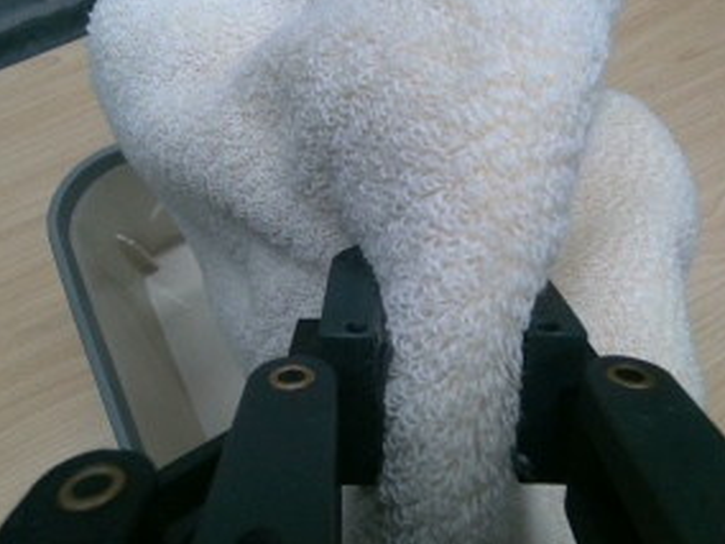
- Camera distance of the point at (208, 195)?
A: 6 inches
B: 4 inches
C: 3 inches
D: 9 inches
- B: 4 inches
- Which object lies further away from the lens, the point at (527, 407) or the point at (662, 77)?
A: the point at (662, 77)
B: the point at (527, 407)
- A: the point at (662, 77)
- Tell me how much more distant the point at (3, 21) is than the point at (231, 228).
A: 43 inches
B: 20 inches
C: 9 inches
- A: 43 inches
- What distance separates the point at (386, 279) from the camera?
A: 3 inches
B: 2 inches
- A: 3 inches
- What distance is the point at (613, 366) from the camera at?
A: 5 inches
B: 3 inches
- B: 3 inches
